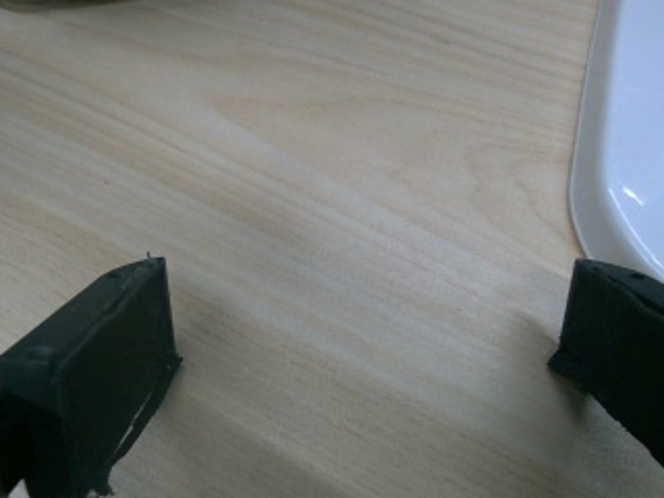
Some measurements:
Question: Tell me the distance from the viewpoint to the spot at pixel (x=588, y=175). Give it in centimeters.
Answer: 11.3 centimeters

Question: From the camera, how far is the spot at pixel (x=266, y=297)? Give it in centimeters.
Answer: 10.5 centimeters

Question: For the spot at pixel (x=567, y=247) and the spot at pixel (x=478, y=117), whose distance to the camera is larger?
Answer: the spot at pixel (x=478, y=117)

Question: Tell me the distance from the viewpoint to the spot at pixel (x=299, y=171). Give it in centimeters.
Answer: 12.3 centimeters

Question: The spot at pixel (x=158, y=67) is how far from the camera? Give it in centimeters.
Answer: 14.2 centimeters

